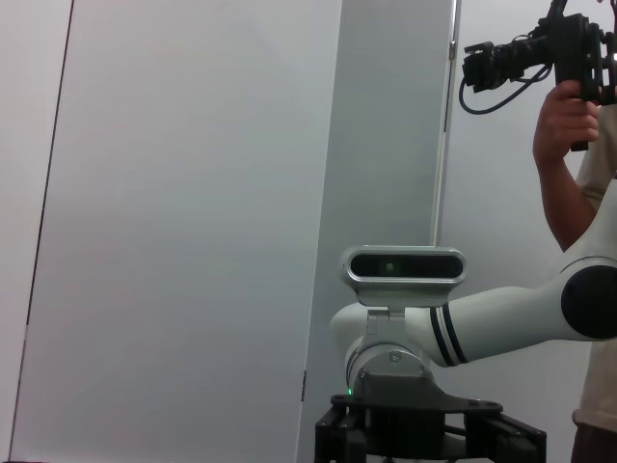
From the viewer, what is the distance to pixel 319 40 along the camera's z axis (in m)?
0.882

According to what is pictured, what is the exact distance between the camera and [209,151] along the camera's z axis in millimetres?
872

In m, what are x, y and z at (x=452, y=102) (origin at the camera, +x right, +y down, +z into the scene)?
(0.349, -0.307, 1.369)

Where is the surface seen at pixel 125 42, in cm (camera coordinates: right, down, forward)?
(-26.2, -28.6, 88.1)

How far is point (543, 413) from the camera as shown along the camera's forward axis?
1325 millimetres

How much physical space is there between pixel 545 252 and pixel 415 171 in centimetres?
33.8

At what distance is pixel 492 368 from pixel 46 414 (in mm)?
932

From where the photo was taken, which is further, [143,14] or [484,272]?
[484,272]

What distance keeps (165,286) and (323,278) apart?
0.616m

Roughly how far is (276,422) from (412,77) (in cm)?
91.7

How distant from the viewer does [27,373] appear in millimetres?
842

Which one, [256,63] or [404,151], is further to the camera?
[404,151]

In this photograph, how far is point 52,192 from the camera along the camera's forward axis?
2.811 feet

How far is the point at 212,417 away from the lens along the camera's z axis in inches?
33.62

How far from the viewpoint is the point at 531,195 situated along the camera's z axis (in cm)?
132.7

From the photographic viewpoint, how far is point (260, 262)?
0.865 meters

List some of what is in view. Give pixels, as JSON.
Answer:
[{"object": "person", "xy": [578, 136]}]
